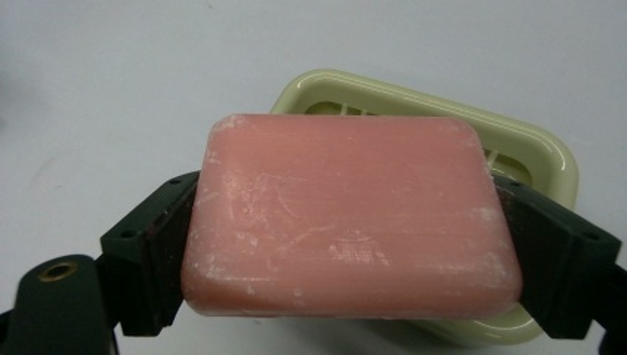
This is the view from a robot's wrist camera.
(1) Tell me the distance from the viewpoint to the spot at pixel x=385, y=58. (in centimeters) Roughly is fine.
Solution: About 19 cm.
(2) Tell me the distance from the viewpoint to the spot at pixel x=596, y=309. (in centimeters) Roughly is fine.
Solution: About 6 cm.
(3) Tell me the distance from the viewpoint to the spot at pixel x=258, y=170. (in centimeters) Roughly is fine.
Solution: About 8 cm.
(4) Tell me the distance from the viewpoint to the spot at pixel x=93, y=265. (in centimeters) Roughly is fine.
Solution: About 6 cm.
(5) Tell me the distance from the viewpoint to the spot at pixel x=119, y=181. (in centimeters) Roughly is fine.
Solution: About 17 cm.
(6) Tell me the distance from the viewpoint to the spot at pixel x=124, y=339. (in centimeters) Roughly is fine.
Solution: About 13 cm.
